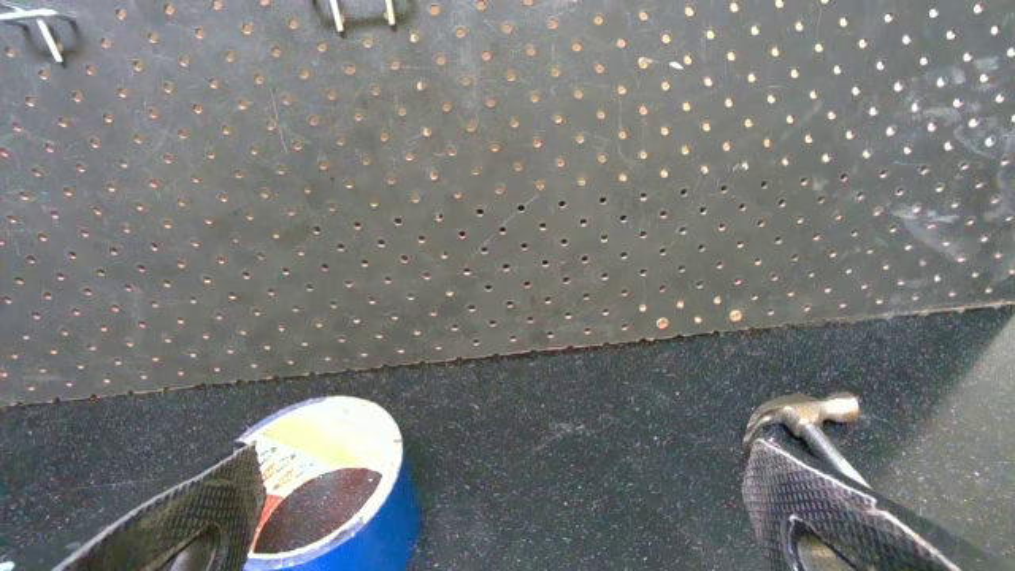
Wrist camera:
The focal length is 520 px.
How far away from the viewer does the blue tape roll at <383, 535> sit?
approx. 21.3 centimeters
